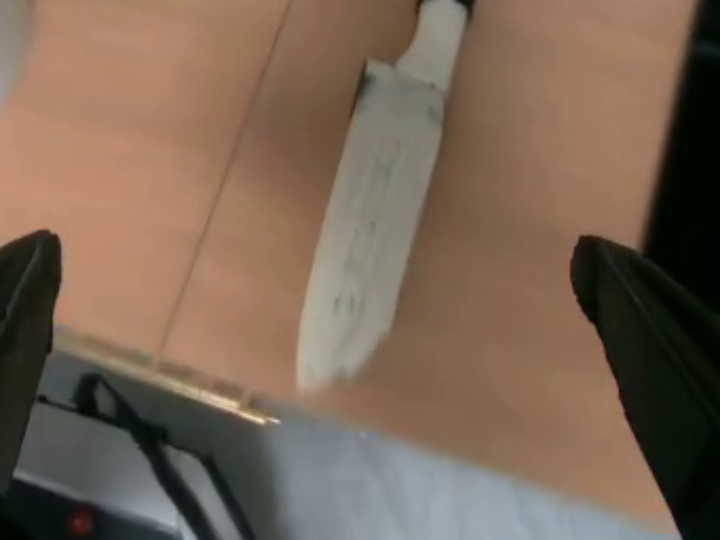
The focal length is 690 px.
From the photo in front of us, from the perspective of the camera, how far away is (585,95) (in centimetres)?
37.4

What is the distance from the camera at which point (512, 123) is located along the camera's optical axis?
0.367m

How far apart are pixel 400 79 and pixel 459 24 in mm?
43

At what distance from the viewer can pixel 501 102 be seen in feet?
1.210

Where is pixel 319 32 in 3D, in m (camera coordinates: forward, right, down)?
(0.371, -0.022, -0.127)

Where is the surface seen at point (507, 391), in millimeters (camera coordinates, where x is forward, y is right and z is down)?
(336, 68, 57)

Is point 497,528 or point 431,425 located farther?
point 497,528

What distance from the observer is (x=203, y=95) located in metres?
0.358

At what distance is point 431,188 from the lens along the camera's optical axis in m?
0.354

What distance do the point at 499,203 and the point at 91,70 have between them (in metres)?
0.224

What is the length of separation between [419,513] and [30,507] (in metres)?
0.620

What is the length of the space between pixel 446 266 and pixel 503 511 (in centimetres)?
82.6

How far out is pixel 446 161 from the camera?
0.359 meters

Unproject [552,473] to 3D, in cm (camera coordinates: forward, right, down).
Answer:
(33.4, 8.7, 9.4)

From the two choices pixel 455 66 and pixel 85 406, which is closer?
pixel 455 66

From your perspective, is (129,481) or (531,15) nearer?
(531,15)

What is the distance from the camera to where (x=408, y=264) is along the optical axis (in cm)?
34.5

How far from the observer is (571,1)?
386 mm

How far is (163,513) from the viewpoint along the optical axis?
1069mm

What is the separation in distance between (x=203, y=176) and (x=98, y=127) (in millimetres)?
63

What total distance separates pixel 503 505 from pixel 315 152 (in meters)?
0.854
